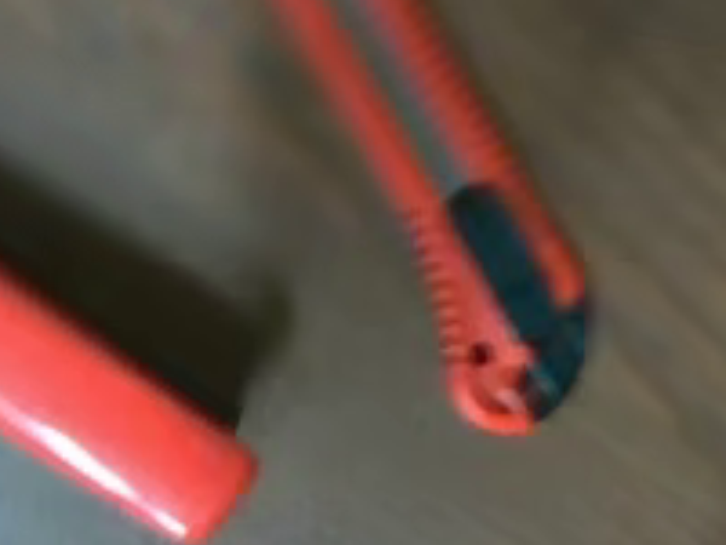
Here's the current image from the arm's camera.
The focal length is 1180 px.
Camera distance of point (x=223, y=325)? Tell me briefly.
About 0.258m.
How far is point (x=375, y=9) from where the picture was taken? Tell me briefly.
Close to 0.253m.
how far is point (x=281, y=63) from point (x=223, y=325) in real life
Answer in a sentence.
It comes to 0.057m.
